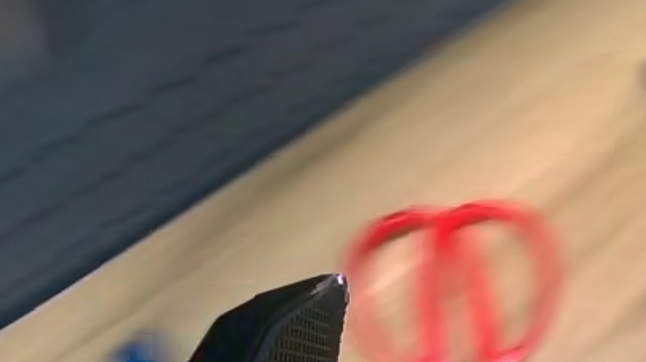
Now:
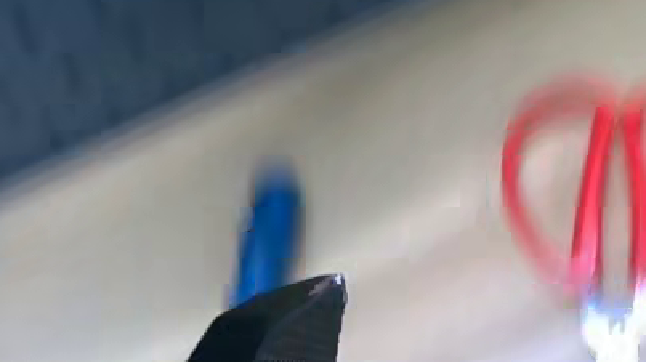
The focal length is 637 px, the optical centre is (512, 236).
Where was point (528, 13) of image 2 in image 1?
[346, 156]
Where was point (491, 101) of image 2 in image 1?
[325, 241]
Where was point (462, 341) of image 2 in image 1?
out of view
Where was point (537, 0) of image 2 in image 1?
[353, 143]
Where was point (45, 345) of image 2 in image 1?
out of view
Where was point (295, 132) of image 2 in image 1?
[145, 312]
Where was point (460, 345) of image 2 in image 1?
out of view
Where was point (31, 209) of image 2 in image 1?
out of view
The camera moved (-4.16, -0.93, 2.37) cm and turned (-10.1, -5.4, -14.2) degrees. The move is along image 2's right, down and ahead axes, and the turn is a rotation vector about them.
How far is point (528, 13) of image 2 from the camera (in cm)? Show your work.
Match in image 1: (346, 156)
Lens distortion: small
Corrected for the turn = (346, 156) rotated by (10.1, 5.4, 14.2) degrees = (442, 9)
Shift in x = 442 - 528 = -86 px
Pixels from centre = 442 - 512 = -70 px
Depth = (focal length * move right - pixels from centre * move ahead) / shift = (637 * (-4.16) - (-70) * 2.37) / (-86) = (-2649.92 - (-165.9)) / (-86) = -2484.02 / (-86) = 28.9 cm
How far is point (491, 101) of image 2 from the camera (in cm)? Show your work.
Match in image 1: (325, 241)
Lens distortion: small
Corrected for the turn = (325, 241) rotated by (10.1, 5.4, 14.2) degrees = (403, 91)
Shift in x = 403 - 491 = -88 px
Pixels from centre = 403 - 512 = -109 px
Depth = (focal length * move right - pixels from centre * move ahead) / shift = (637 * (-4.16) - (-109) * 2.37) / (-88) = (-2649.92 - (-258.33)) / (-88) = -2391.59 / (-88) = 27.2 cm
